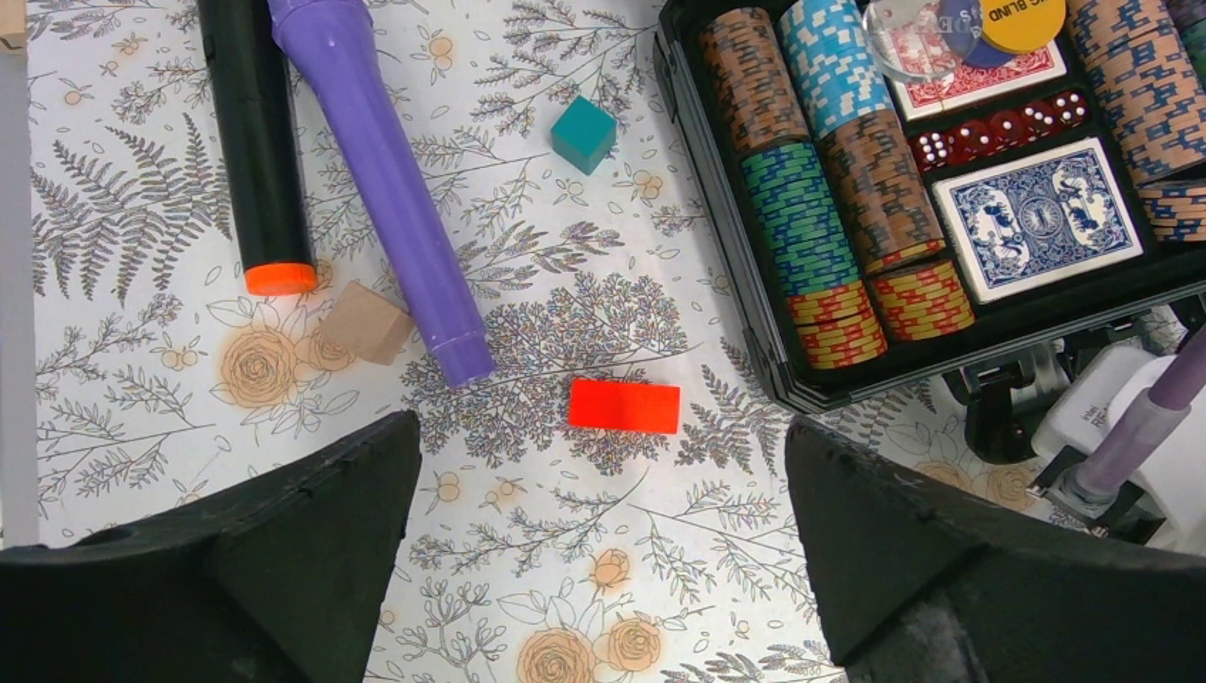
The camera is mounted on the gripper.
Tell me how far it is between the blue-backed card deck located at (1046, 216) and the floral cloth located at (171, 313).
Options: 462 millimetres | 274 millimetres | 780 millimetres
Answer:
462 millimetres
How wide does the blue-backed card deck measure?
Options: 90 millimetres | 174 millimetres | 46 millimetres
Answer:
90 millimetres
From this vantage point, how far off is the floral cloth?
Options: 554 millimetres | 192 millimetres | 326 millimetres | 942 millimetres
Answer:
326 millimetres
